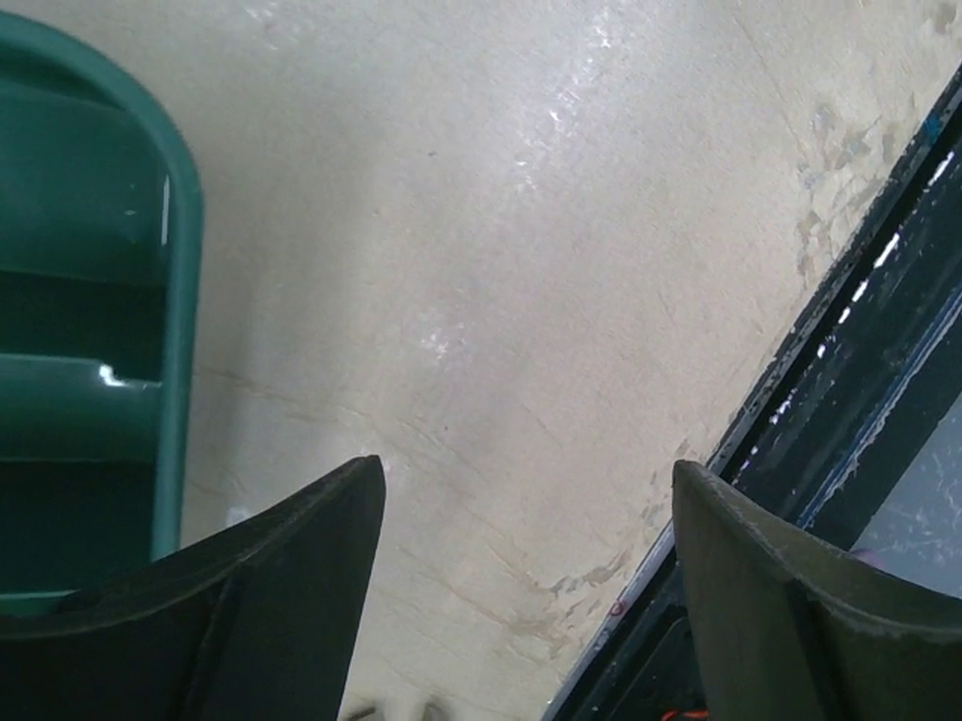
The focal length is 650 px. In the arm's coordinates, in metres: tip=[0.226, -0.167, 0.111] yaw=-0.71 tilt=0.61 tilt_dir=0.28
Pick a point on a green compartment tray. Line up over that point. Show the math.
Green compartment tray: at (56, 188)
Where the gripper would land: (435, 340)
Gap right in the image ≈ -0.105 m
Gap up in the image ≈ 0.058 m
Image right, in the arm's axes = (cos(yaw), sin(yaw)) = (cos(-0.71), sin(-0.71)) = (0.758, -0.652)
Image up, in the arm's axes = (-sin(yaw), cos(yaw)) = (0.652, 0.758)
Move = gap right · image right + gap up · image up = -0.105 · (0.758, -0.652) + 0.058 · (0.652, 0.758) = (-0.042, 0.112) m
New position = tip + move = (0.226, -0.167) + (-0.042, 0.112) = (0.184, -0.055) m
Length of the move = √((-0.042)² + 0.112²) = 0.120 m
Lined up before the move (within 0.02 m)? 0.120 ≥ 0.02, so no
